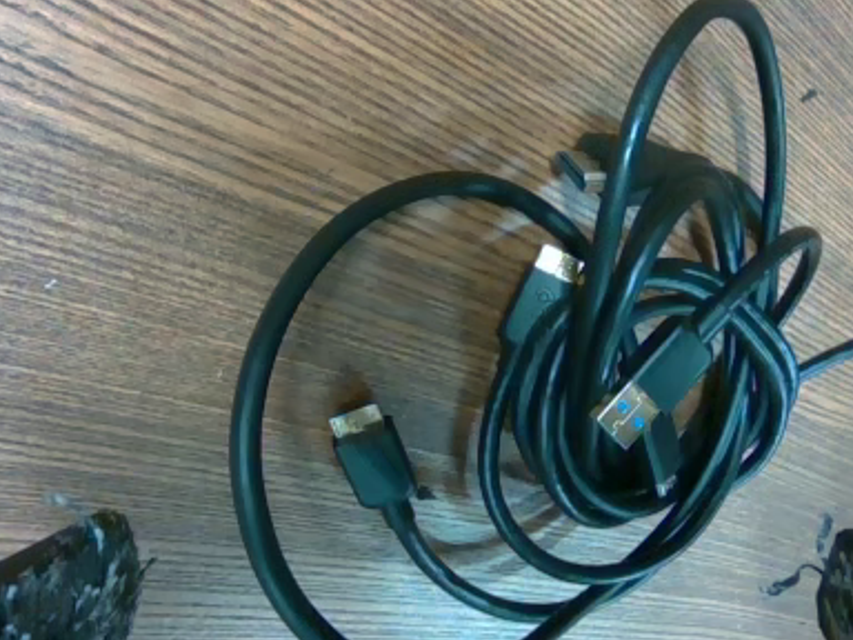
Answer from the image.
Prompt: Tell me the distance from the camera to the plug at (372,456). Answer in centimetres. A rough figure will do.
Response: 17 cm

